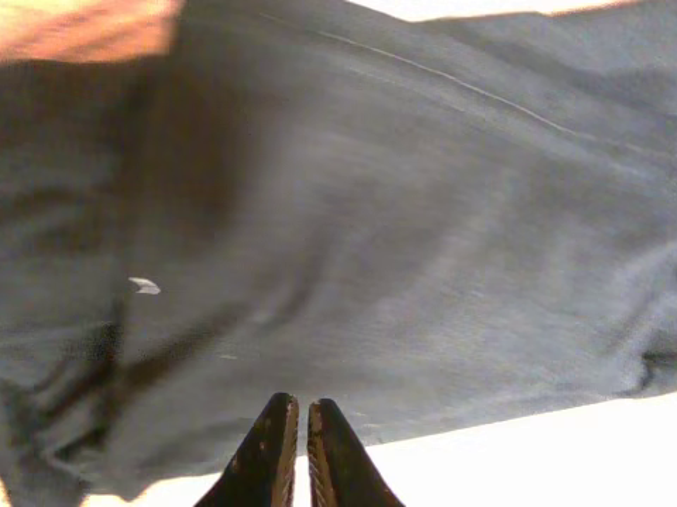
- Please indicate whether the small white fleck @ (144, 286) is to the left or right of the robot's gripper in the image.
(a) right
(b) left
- (b) left
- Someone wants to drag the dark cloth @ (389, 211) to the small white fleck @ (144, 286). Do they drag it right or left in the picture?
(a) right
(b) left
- (b) left
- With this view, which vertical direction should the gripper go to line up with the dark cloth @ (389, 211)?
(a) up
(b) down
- (a) up
